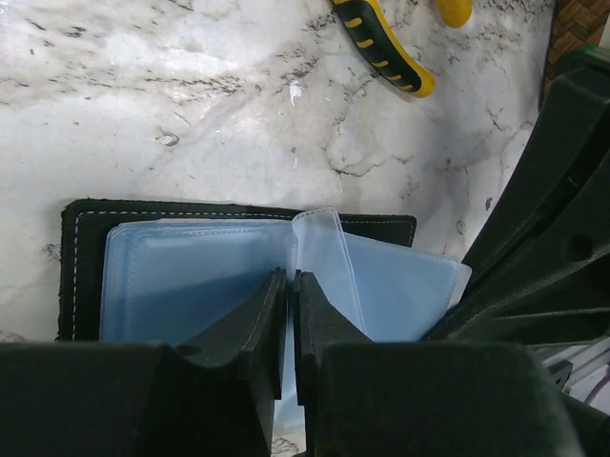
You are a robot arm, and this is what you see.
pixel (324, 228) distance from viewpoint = 15.1 centimetres.
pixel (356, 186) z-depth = 17.4 centimetres.
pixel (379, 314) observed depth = 16.0 centimetres.
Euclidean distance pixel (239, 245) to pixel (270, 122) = 4.7 centimetres.
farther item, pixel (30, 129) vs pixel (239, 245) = Pixel (239, 245).
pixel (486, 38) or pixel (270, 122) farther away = Pixel (486, 38).
